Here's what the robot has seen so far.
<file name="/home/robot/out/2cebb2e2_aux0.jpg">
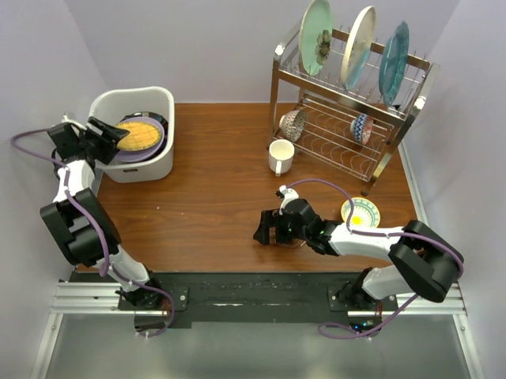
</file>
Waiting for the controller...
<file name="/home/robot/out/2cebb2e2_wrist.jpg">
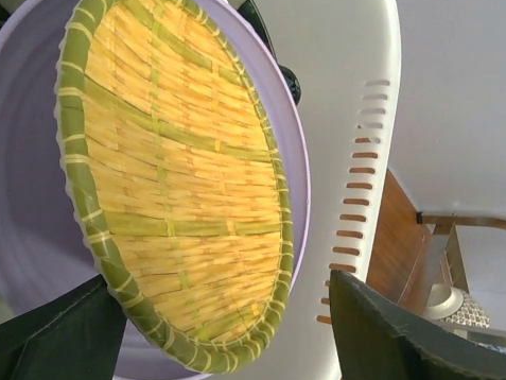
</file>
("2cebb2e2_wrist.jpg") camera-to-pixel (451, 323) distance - 55 centimeters
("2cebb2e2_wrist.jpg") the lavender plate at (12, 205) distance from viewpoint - 15 centimeters
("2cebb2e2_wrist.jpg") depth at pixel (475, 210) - 72 centimeters
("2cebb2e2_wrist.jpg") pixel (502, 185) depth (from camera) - 64 centimeters
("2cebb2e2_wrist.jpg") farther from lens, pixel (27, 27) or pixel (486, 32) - pixel (486, 32)
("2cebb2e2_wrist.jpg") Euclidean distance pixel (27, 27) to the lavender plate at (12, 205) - 6 centimeters
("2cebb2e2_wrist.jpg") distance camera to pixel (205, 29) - 21 centimeters
